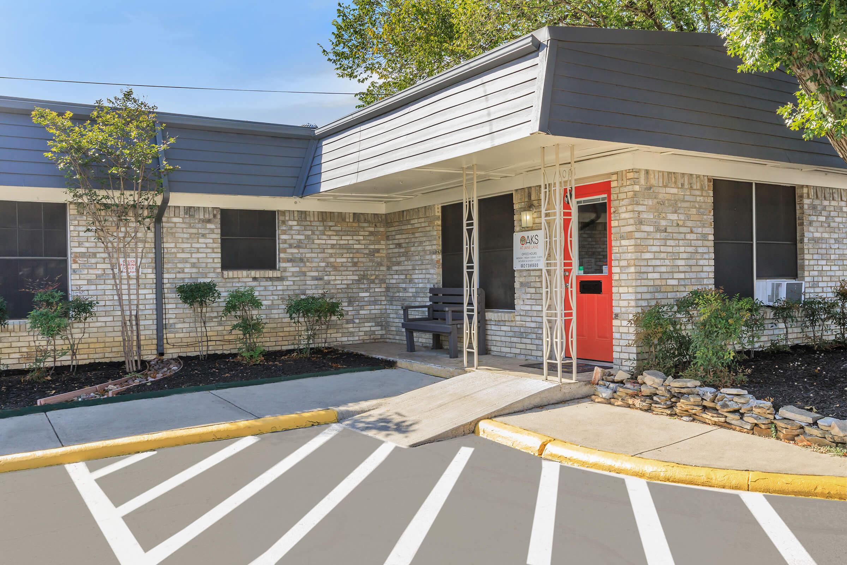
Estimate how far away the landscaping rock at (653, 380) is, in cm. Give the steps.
Endpoints: (643, 378), (666, 378)
Real span ≈ 27.3 cm
Span in pixels = 666 - 643 = 23 px
Focal length ≈ 620 px
Depth = focal length * real span / span in pixels = 620 * 27.3 / 23 = 735.9 cm
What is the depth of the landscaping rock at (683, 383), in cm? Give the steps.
Endpoints: (669, 382), (700, 382)
Real span ≈ 34.2 cm
Span in pixels = 700 - 669 = 31 px
Depth = focal length * real span / span in pixels = 620 * 34.2 / 31 = 684.0 cm
